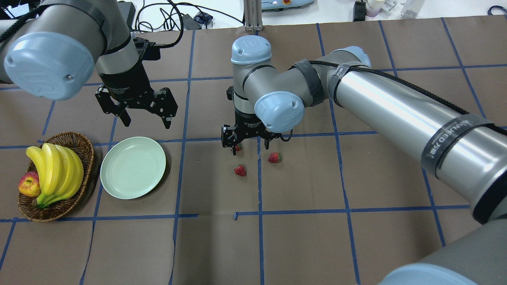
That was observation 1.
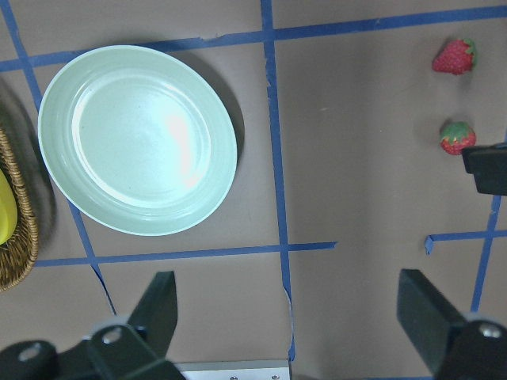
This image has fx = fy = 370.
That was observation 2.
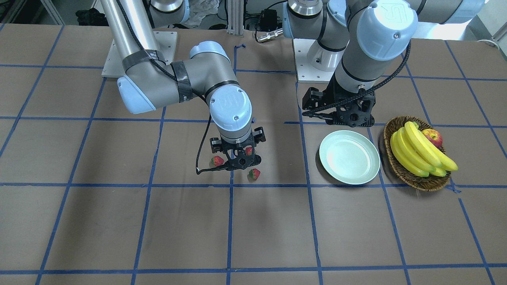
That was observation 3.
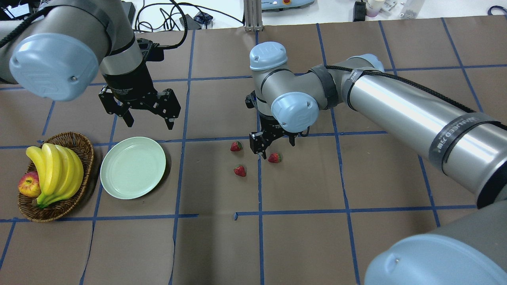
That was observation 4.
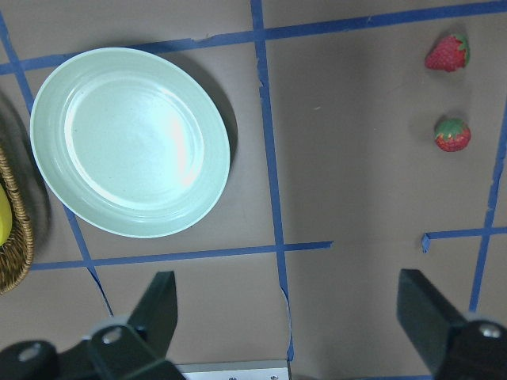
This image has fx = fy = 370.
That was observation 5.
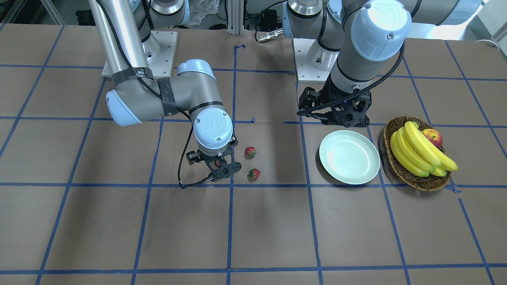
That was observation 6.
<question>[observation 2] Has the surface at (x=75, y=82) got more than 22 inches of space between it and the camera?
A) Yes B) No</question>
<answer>B) No</answer>
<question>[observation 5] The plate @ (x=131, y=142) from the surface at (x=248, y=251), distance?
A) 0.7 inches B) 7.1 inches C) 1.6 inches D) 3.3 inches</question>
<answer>B) 7.1 inches</answer>
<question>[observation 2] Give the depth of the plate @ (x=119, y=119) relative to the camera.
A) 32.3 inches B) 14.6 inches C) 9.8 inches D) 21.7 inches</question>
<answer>B) 14.6 inches</answer>
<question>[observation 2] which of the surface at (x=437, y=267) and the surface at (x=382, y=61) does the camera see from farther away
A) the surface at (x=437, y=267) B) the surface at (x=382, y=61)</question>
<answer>A) the surface at (x=437, y=267)</answer>
